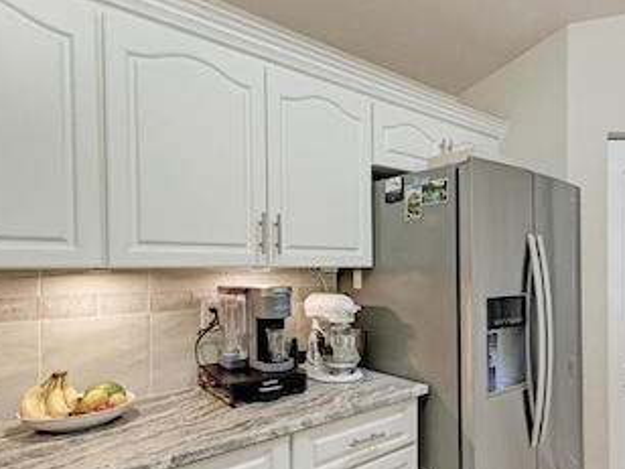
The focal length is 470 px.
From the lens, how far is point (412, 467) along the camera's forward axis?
1769 millimetres

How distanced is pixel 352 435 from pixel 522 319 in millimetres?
852

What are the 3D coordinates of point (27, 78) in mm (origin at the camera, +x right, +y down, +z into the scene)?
(-731, -410, 1489)

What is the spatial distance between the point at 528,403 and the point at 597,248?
3.30ft

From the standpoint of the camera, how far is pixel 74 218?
60.3 inches

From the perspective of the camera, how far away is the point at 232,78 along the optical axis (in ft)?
5.95

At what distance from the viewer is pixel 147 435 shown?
1451 mm

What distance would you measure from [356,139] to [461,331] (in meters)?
0.96

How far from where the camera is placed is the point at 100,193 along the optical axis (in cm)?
157

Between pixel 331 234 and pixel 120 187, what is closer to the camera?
pixel 120 187

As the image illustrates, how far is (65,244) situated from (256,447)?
81 centimetres

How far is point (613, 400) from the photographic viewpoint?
221 cm

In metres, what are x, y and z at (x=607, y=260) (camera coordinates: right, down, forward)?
(1.61, 0.14, 2.25)

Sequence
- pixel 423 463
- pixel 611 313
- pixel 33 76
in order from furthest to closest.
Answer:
pixel 611 313 → pixel 423 463 → pixel 33 76

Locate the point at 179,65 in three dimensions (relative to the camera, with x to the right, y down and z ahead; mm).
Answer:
(-402, -547, 1719)

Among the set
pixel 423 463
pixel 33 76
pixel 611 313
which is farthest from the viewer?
pixel 611 313

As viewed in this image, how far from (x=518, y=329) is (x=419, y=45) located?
5.51 feet

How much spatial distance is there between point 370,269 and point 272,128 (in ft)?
2.47

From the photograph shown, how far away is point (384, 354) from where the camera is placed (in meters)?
2.03

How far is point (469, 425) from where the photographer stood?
1642 mm

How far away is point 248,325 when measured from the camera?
185 cm

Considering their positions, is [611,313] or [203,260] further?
[611,313]

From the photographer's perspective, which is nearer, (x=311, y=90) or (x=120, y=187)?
(x=120, y=187)
